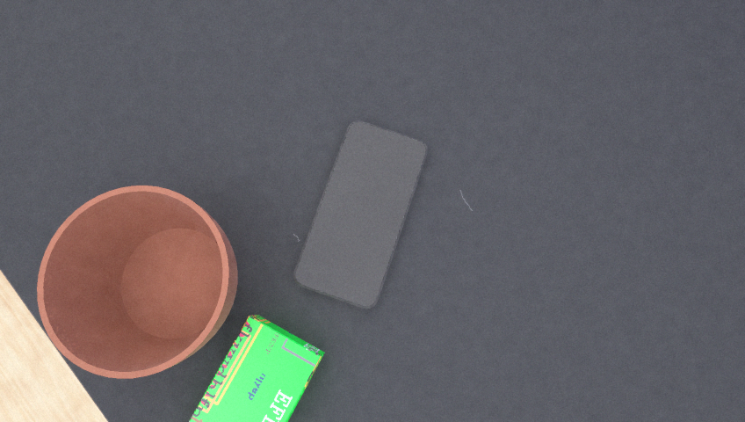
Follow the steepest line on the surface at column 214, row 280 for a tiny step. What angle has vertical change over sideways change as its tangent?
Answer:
0 degrees.
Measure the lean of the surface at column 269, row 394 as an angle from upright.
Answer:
90 degrees.
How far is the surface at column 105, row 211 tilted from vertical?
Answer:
6 degrees.
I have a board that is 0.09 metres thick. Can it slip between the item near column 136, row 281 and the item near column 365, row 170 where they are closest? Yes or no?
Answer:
No.
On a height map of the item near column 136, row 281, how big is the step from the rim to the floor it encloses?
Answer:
0.07 metres.
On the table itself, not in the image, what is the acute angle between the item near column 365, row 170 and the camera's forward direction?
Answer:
20 degrees.
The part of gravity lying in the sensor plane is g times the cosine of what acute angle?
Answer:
79 degrees.
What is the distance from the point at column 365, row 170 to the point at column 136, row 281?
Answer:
0.20 metres.
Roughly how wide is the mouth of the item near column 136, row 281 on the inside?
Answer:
0.12 metres.
